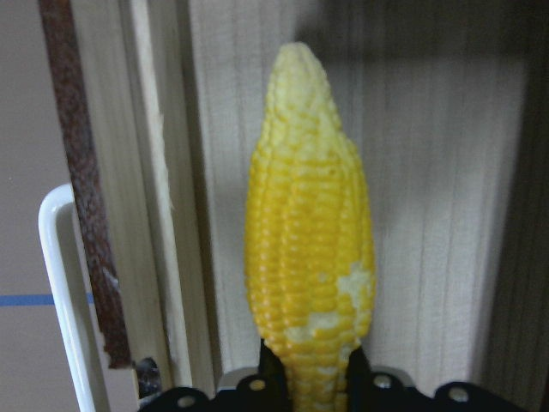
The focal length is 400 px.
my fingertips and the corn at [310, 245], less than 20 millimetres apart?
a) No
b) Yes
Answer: a
